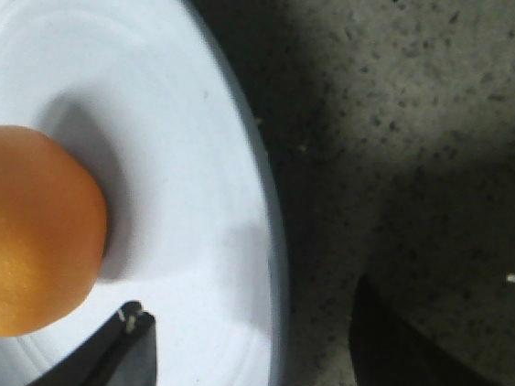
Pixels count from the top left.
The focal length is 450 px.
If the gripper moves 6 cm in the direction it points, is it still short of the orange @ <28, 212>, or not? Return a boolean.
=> false
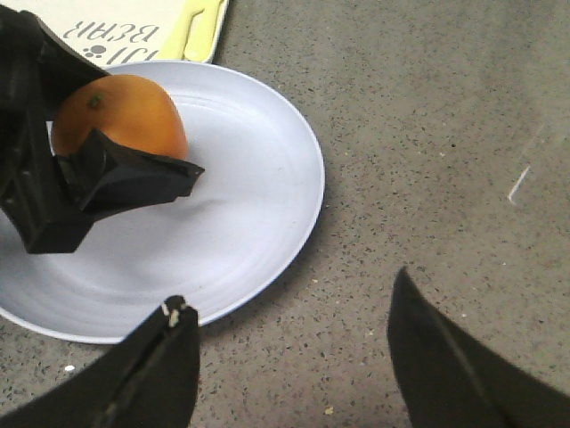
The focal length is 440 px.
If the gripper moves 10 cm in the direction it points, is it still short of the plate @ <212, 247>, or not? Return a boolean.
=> true
